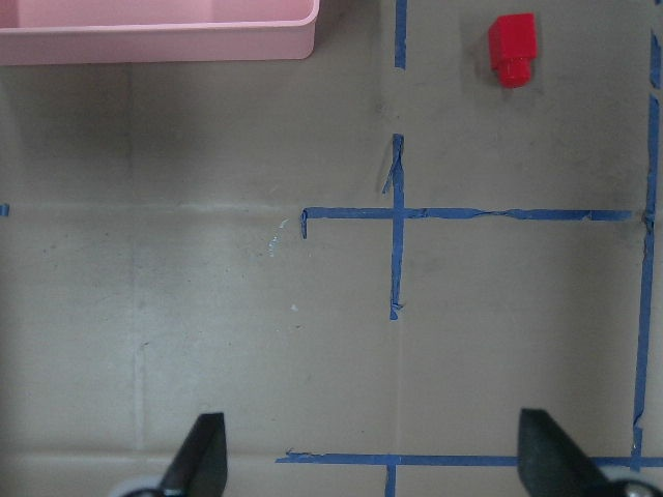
Question: For alignment with the red block at x=512, y=46, what lateral step should the arm take? Report lengths in metres. Round it. Digits only. Use signs: + is right.
Answer: +0.14

Question: Gripper vs the red block at x=512, y=46 in the camera picture: move up or move down to point straight at it?
Answer: up

Question: How far away does the red block at x=512, y=46 sit from the point where this was shot? Report lengths in metres. Round it. Digits only.
Answer: 0.41

